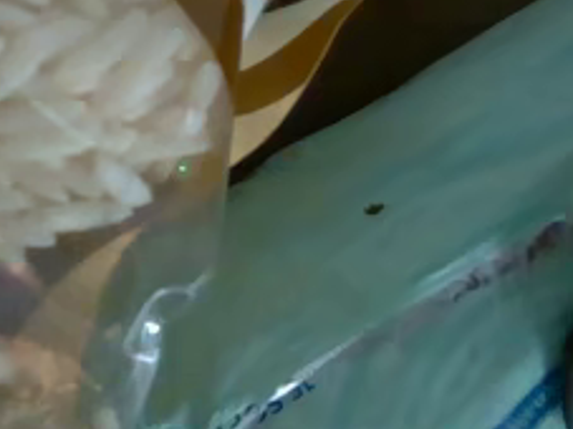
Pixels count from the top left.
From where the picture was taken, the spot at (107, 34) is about 7.3 cm away.
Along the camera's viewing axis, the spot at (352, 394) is 10.2 cm out.
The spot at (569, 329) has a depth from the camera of 11.5 cm.
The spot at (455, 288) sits 10.5 cm from the camera.
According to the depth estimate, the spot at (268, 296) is 9.7 cm from the camera.
